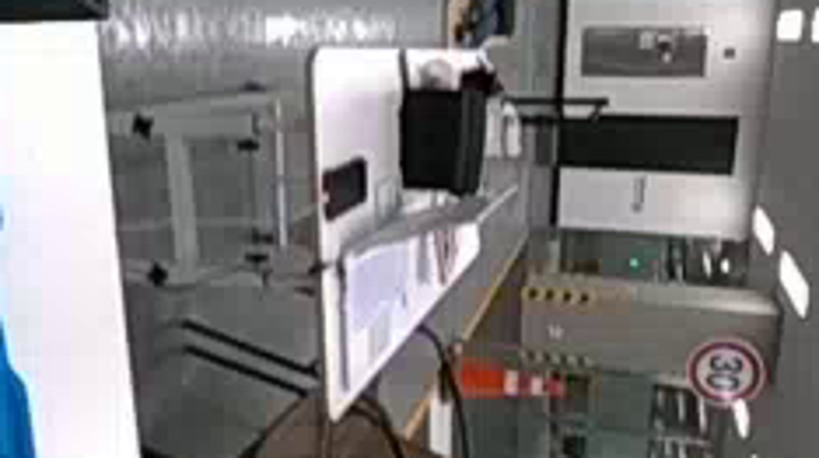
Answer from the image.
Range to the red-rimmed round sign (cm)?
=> about 477 cm
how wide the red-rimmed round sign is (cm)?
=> about 46 cm
